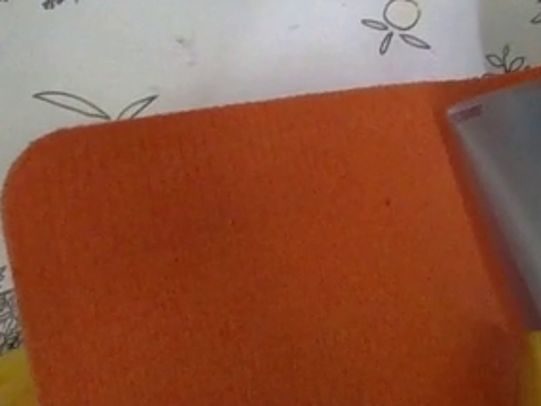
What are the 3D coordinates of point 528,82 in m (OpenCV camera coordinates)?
(0.040, -0.019, 0.113)

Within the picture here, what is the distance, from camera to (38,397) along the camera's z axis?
8.7 centimetres

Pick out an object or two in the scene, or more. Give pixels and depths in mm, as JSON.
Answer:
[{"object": "flat orange leather-like card holder", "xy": [243, 255], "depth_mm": 101}]

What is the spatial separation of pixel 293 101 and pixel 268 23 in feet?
0.053

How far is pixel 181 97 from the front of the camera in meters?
0.114

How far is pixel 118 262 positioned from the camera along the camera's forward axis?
0.321 feet

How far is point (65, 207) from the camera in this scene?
9.8cm

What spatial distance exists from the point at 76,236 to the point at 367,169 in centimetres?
4.1

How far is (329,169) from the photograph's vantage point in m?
0.105

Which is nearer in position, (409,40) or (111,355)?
(111,355)

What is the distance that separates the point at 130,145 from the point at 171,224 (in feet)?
0.040

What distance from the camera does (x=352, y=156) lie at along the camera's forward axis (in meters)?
0.106

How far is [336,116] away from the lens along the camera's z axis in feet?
0.349

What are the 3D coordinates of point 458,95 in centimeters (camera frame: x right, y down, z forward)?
(2.9, -1.7, 11.3)

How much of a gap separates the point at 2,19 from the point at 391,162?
0.208 ft

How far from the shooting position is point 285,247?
0.102m
